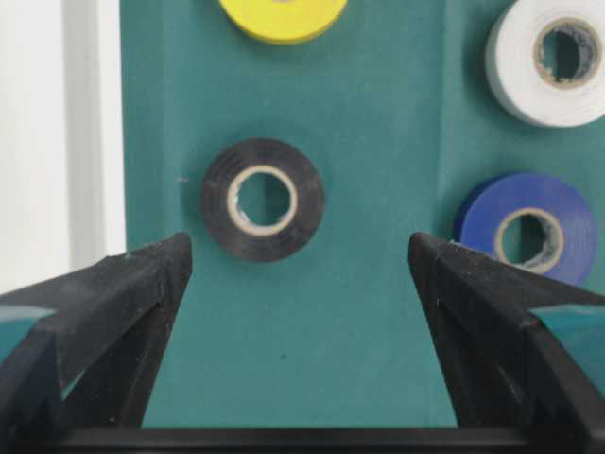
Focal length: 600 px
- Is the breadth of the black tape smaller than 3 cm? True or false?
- False
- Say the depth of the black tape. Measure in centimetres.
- 32.2 cm
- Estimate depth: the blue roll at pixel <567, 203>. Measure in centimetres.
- 32.4 cm
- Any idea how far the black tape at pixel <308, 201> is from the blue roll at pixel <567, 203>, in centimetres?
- 14.0 cm
